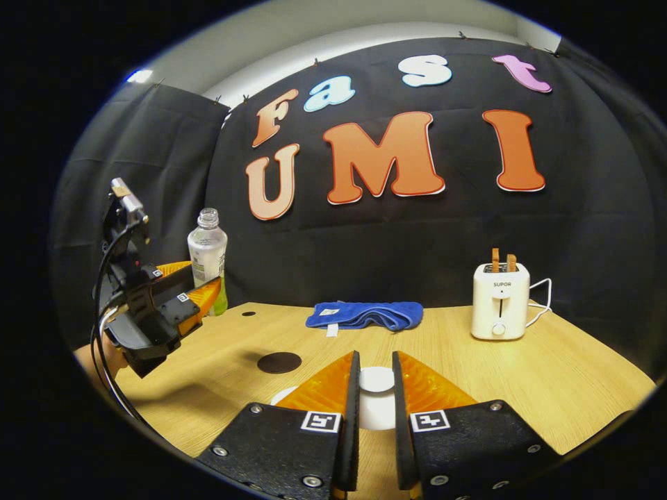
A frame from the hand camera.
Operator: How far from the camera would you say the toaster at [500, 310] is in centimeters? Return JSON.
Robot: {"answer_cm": 30.8}
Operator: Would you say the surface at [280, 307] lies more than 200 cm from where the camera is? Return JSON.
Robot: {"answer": false}
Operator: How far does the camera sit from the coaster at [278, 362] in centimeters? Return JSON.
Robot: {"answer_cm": 40.5}
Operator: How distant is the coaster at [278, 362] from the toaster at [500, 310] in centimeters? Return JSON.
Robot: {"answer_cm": 46.1}
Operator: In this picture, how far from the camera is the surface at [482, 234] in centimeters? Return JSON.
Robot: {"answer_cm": 48.4}
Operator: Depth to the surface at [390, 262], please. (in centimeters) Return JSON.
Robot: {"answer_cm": 62.9}
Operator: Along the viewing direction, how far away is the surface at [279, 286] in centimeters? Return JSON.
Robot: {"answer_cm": 84.1}
